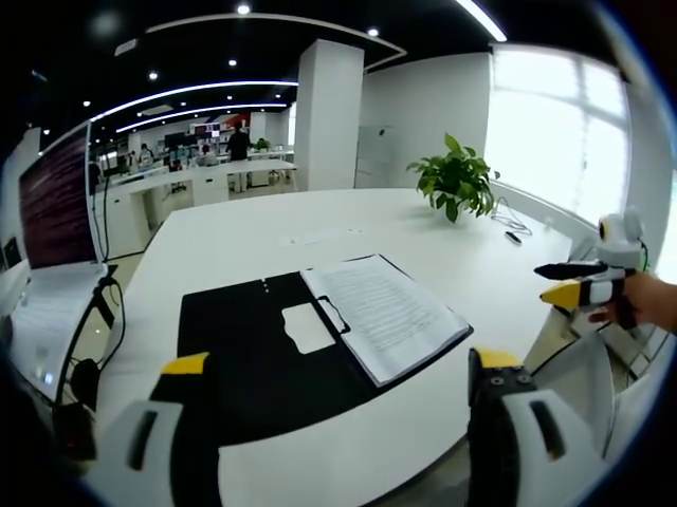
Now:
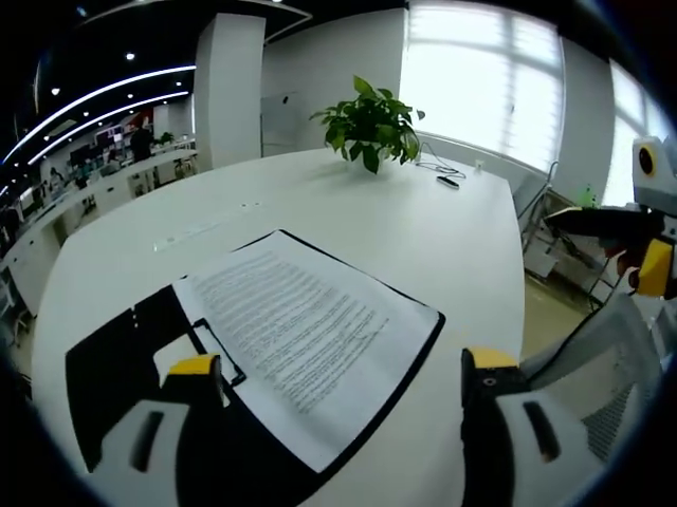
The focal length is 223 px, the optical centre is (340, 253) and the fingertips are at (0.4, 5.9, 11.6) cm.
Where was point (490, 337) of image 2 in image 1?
[503, 345]
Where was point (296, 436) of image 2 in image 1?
[373, 363]
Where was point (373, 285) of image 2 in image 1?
[433, 299]
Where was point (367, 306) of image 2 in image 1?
[427, 309]
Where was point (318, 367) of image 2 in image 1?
[394, 332]
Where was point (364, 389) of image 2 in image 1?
[416, 348]
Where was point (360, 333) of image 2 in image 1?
[420, 321]
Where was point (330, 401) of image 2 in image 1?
[396, 350]
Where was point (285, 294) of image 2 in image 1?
[380, 293]
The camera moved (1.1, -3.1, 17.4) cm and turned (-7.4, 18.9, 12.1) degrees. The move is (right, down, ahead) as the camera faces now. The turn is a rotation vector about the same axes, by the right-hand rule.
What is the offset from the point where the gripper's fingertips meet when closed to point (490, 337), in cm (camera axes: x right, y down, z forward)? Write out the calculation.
In image 1: (503, 345)
Lens distortion: too large to triangulate
Depth by eye ≈ 22.0 cm
Right of the camera ≈ 18.8 cm
Down from the camera ≈ 10.6 cm
Offset = (right, down, depth) - fingertips = (18.8, 10.6, 22.0) - (0.4, 5.9, 11.6) = (18.4, 4.7, 10.4) cm
Would closing now pinch that exact spot? no
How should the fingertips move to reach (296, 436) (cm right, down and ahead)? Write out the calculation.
In image 1: (373, 363)
Lens distortion: too large to triangulate
Depth by eye ≈ 12.8 cm
Right of the camera ≈ -3.5 cm
Down from the camera ≈ 14.4 cm
Offset = (right, down, depth) - fingertips = (-3.5, 14.4, 12.8) - (0.4, 5.9, 11.6) = (-3.9, 8.5, 1.2) cm
Would closing now pinch that exact spot? no
